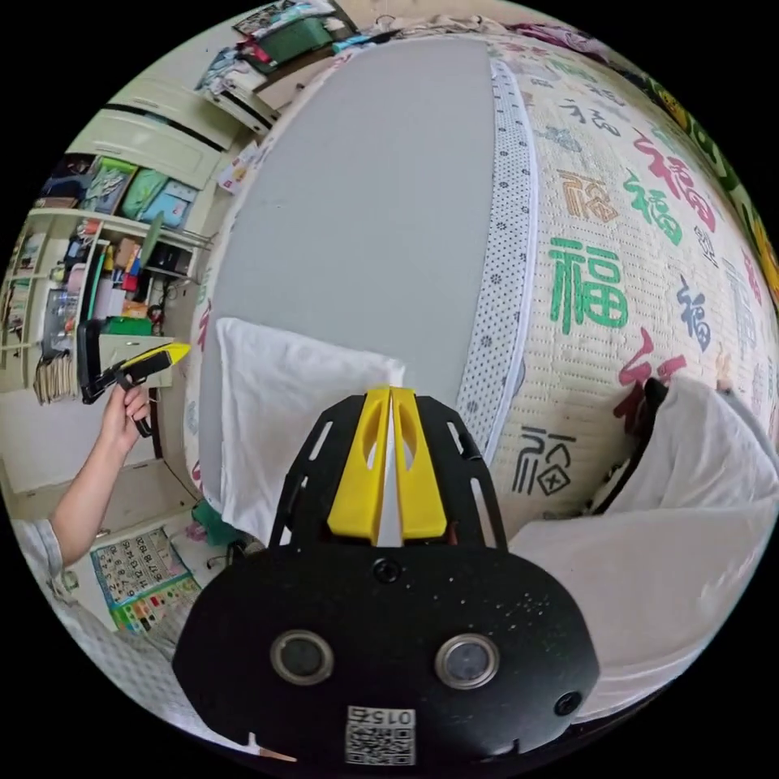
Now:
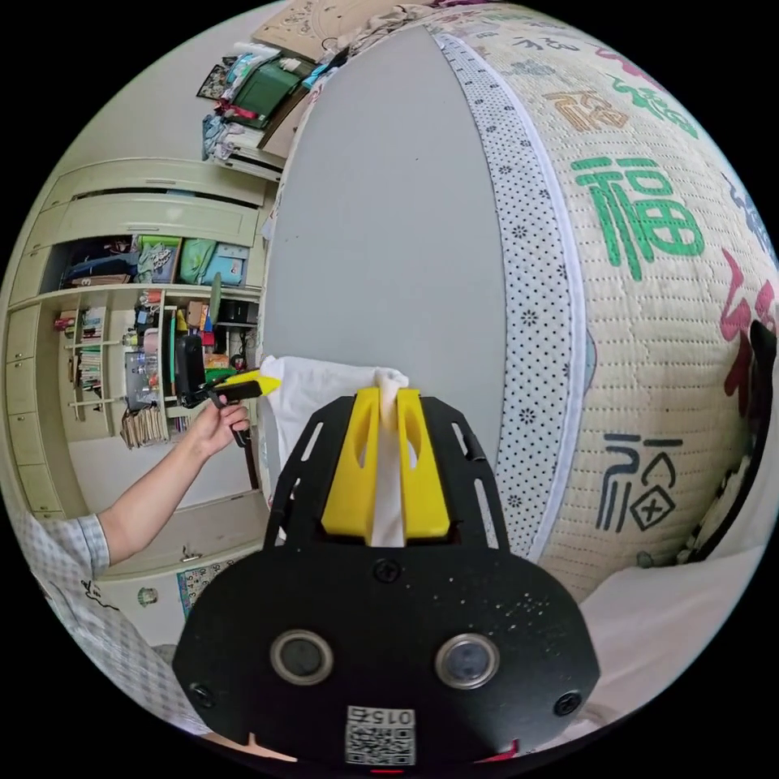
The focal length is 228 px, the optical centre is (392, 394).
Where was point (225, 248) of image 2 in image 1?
[174, 186]
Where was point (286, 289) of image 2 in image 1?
[238, 287]
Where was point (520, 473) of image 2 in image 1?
hidden
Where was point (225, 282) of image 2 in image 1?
[165, 223]
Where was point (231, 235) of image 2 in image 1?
[186, 174]
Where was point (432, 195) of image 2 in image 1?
[418, 274]
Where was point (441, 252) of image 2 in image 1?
[409, 338]
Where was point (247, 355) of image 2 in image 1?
[166, 307]
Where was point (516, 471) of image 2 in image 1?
hidden
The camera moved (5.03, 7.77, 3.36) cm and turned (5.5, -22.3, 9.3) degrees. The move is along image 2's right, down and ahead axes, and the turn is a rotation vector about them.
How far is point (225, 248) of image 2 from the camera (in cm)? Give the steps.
Same point in image 1: (174, 186)
Lens distortion: too large to triangulate
Estimated depth ≈ 146.4 cm
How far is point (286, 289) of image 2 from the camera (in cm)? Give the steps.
Same point in image 1: (238, 287)
Lens distortion: too large to triangulate
Estimated depth ≈ 35.3 cm
